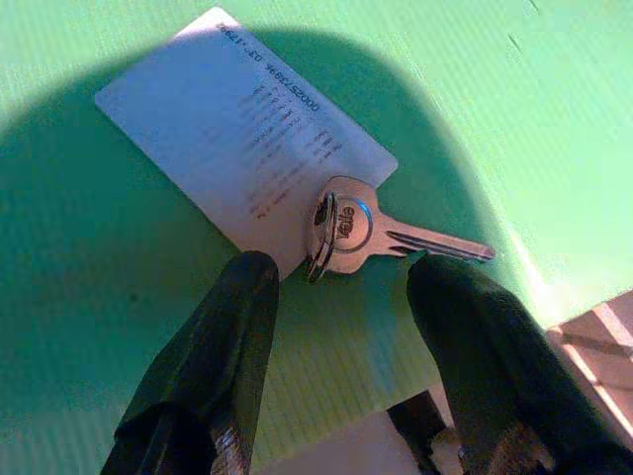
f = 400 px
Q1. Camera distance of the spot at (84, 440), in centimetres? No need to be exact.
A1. 10 cm, roughly.

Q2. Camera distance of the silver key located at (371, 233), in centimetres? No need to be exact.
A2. 10 cm, roughly.

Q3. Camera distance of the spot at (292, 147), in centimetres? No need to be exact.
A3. 12 cm, roughly.

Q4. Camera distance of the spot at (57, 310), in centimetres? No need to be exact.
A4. 10 cm, roughly.

